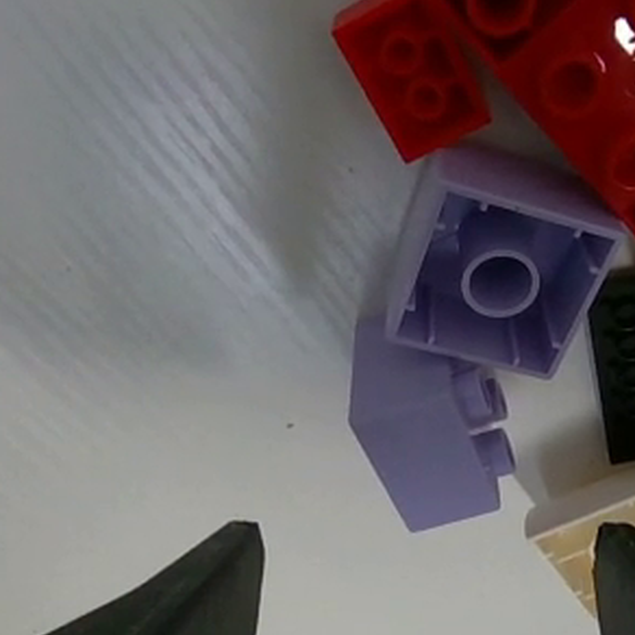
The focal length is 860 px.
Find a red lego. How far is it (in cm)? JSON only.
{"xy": [403, 51], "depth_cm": 13.0}
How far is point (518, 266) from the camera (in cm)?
14.6
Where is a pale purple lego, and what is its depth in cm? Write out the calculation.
Location: (507, 244)
Endpoints: (476, 362), (533, 163)
Size in pixels = sqrt((533 - 476)^2 + (362 - 163)^2) = 207 px
Real size: about 3.5 cm
Depth = focal length * real size / size in pixels = 860 * 3.5 / 207 = 14.5 cm
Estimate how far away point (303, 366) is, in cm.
18.0
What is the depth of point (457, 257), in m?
0.145
